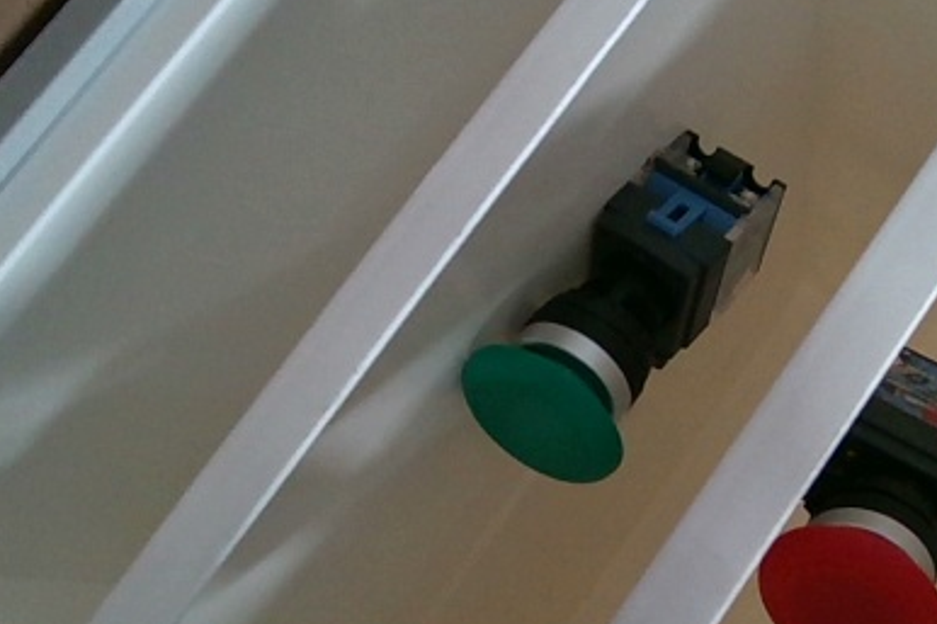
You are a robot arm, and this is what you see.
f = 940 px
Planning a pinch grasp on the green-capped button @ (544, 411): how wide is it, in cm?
3.6 centimeters
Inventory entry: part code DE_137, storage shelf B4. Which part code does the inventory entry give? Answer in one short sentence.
The part code is DE_137.
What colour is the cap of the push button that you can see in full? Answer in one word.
Green
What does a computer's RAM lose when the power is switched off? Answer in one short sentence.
It loses the data it was holding.
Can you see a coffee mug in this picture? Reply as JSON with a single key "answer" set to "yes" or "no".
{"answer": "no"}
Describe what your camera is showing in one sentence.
A green mushroom-head push button with a black and blue body lies between two pale diagonal bars, with part of a similar red button at the right edge.
